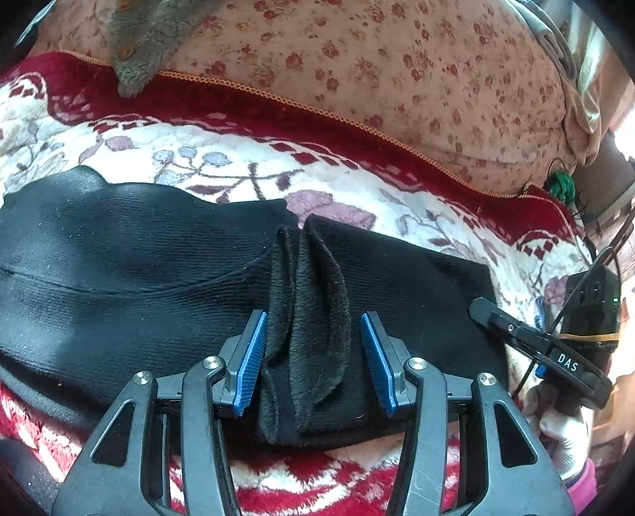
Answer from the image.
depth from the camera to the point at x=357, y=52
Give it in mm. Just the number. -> 271
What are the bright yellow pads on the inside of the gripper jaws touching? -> The pads are blue, not yellow; they're at the black fabric.
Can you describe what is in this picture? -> A gripper with two dark jaws is at a piece of black fabric lying on a red and white patterned blanket, with a pink floral fabric behind it and a gloved hand and a black device at the right.
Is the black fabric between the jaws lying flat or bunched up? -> Bunched up into folds
